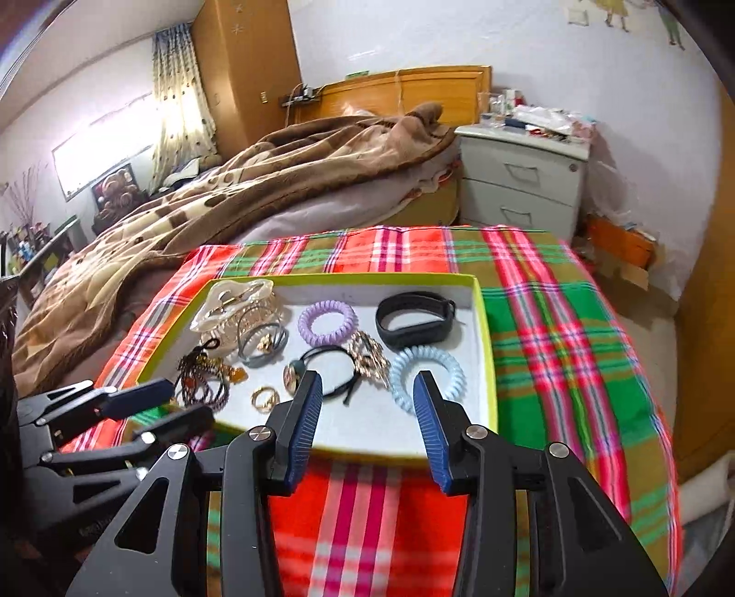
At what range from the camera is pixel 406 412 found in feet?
0.578

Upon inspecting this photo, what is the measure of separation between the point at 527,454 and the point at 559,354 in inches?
6.16

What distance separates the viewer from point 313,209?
22.41 inches

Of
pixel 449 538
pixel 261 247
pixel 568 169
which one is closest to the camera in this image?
pixel 449 538

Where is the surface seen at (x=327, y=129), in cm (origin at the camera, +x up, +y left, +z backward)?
(87.9, 18.8, -118.2)

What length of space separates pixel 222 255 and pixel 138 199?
192.8 centimetres

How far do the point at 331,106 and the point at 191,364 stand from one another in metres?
1.798

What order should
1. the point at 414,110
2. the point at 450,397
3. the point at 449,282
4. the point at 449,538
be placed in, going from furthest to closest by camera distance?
the point at 414,110 → the point at 449,282 → the point at 450,397 → the point at 449,538

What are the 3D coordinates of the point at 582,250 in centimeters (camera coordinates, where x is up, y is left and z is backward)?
(19.8, -73.7, -73.9)

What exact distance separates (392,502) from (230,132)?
7.726 ft

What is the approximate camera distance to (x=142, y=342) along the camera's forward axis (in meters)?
0.266

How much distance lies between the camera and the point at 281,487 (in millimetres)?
64

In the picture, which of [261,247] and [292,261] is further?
[261,247]

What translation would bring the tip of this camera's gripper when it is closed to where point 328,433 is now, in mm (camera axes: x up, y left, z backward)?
(-46, 25, -43)

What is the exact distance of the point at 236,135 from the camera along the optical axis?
164.8cm

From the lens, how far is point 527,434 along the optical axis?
0.148 meters

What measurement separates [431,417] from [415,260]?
0.231m

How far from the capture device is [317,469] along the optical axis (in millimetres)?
154

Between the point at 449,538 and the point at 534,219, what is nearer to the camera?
the point at 449,538

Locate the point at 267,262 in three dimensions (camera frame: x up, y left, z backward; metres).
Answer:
(0.060, 0.128, -0.351)

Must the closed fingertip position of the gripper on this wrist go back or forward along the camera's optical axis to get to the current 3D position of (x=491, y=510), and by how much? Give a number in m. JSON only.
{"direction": "back", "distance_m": 0.082}

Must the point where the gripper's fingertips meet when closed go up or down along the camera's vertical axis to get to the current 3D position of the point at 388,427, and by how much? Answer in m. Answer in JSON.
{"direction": "down", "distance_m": 0.040}

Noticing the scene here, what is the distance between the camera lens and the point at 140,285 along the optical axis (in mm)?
425

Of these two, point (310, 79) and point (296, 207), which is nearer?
point (296, 207)

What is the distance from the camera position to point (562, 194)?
0.584 m

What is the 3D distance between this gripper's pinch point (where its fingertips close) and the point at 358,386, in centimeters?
7.0

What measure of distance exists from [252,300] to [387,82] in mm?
1445
